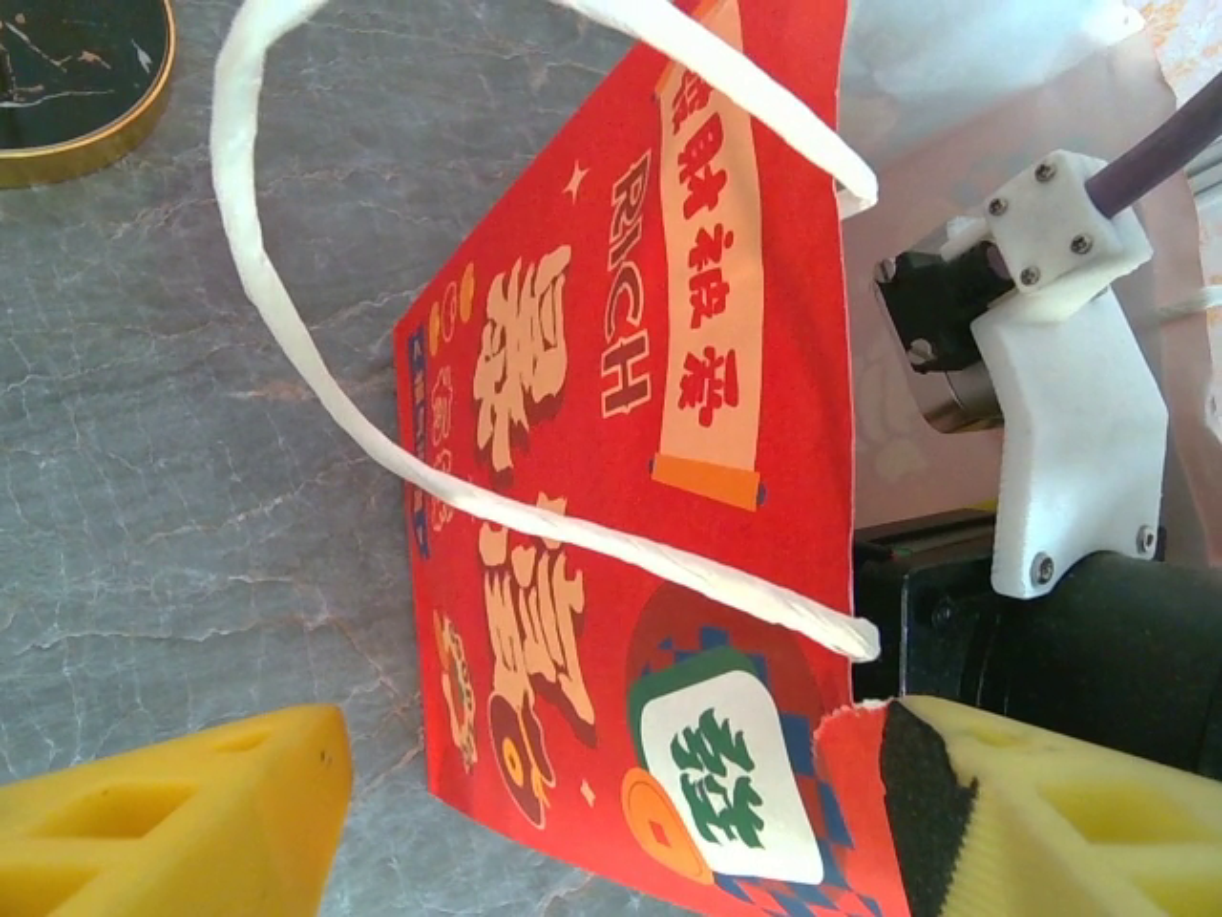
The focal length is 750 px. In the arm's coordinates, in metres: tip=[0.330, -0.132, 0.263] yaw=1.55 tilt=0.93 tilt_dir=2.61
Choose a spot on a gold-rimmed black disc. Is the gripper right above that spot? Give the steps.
Gold-rimmed black disc: at (77, 65)
Going straight down, the gripper lands at: (271, 723)
Gap right in the picture ≈ -0.109 m
Gap up in the picture ≈ 0.255 m
Picture right, in the arm's axes = (cos(yaw), sin(yaw)) = (cos(1.55), sin(1.55)) = (0.021, 1.000)
Picture up, in the arm's axes = (-sin(yaw), cos(yaw)) = (-1.000, 0.021)
Move = gap right · picture right + gap up · picture up = -0.109 · (0.021, 1.000) + 0.255 · (-1.000, 0.021) = (-0.257, -0.104) m
Target = tip + move = (0.330, -0.132) + (-0.257, -0.104) = (0.073, -0.236) m
Distance to move = √((-0.257)² + (-0.104)²) = 0.277 m
Lined up (within 0.02 m)? 0.277 ≥ 0.02, so no
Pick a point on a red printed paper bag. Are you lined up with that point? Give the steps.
Red printed paper bag: at (631, 575)
Going straight down, the gripper lands at: (271, 723)
Gap right in the picture ≈ 0.031 m
Gap up in the picture ≈ 0.030 m
Picture right, in the arm's axes = (cos(yaw), sin(yaw)) = (cos(1.55), sin(1.55)) = (0.021, 1.000)
Picture up, in the arm's axes = (-sin(yaw), cos(yaw)) = (-1.000, 0.021)
Move = gap right · picture right + gap up · picture up = 0.031 · (0.021, 1.000) + 0.030 · (-1.000, 0.021) = (-0.029, 0.032) m
Target = tip + move = (0.330, -0.132) + (-0.029, 0.032) = (0.301, -0.100) m
Distance to move = √((-0.029)² + 0.032²) = 0.043 m
Lined up (within 0.02 m)? 0.043 ≥ 0.02, so no
